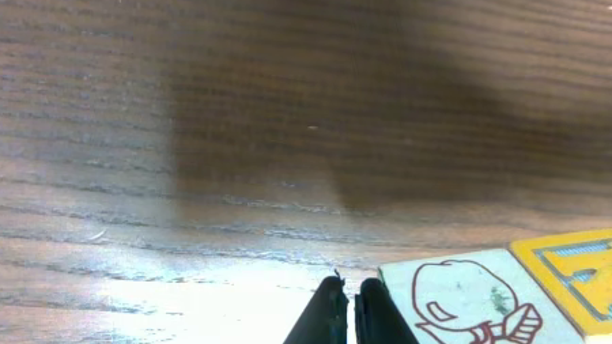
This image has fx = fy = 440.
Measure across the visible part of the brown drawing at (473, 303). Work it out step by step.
True size: about 2.0 cm
Edge pixels: (416, 311), (516, 298)
Size in the image = sqrt((516 - 416)^2 + (311 - 298)^2) = 101 px
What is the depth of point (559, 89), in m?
0.154
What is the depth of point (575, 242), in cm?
10.2
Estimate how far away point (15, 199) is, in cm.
11.8
